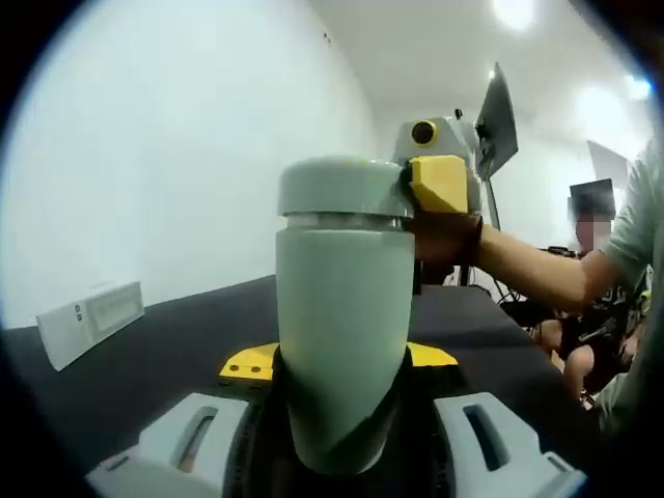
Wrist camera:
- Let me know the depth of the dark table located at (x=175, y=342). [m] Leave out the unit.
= 0.214
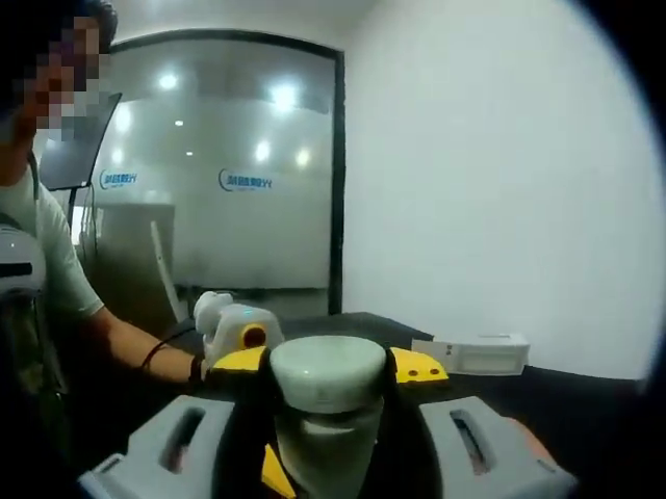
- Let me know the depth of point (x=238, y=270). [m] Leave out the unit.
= 0.876
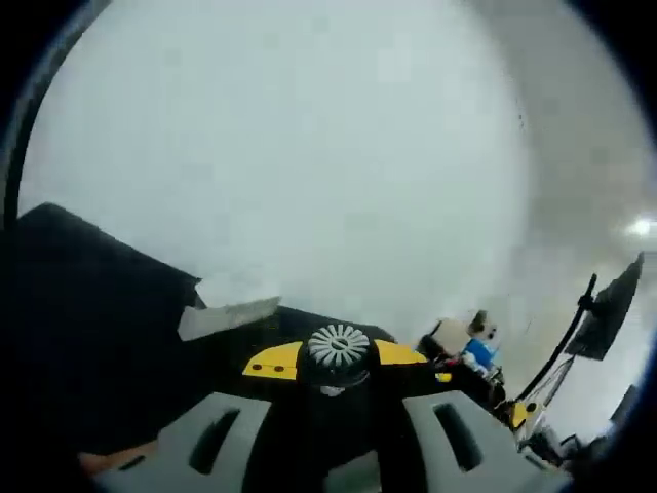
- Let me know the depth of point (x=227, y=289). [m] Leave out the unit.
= 0.333
